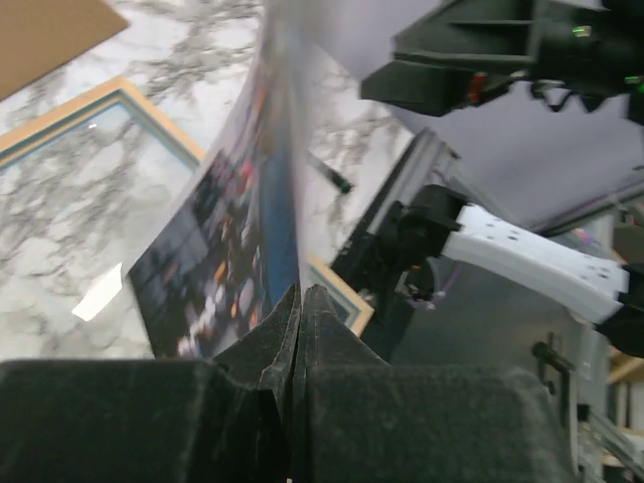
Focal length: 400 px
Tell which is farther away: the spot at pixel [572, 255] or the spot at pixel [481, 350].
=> I'd go with the spot at pixel [481, 350].
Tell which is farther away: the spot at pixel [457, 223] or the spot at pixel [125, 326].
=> I'd go with the spot at pixel [457, 223].
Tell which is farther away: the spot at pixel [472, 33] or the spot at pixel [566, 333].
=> I'd go with the spot at pixel [566, 333].
